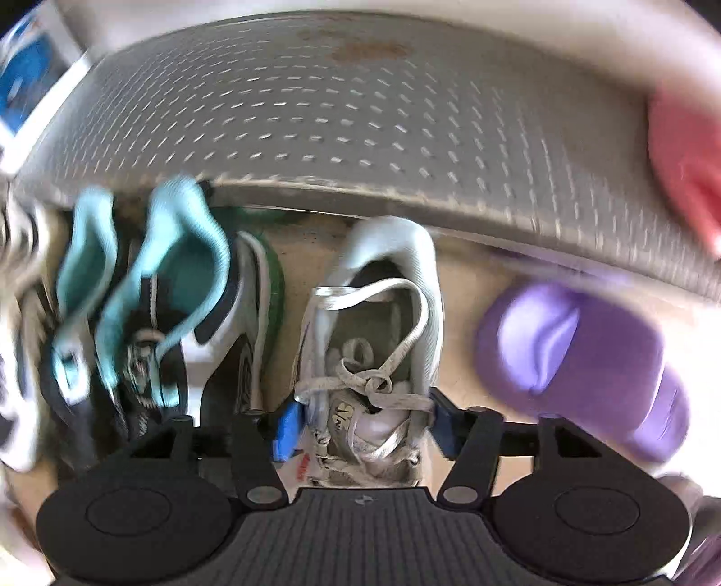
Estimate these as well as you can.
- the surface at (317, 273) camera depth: 235 mm
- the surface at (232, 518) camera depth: 47 mm
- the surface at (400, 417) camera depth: 130 mm
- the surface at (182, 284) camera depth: 162 mm
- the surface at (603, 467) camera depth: 54 mm
